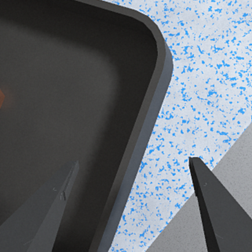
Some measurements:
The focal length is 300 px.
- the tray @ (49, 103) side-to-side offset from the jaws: 0.07 meters to the left
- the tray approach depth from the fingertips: 0.10 meters
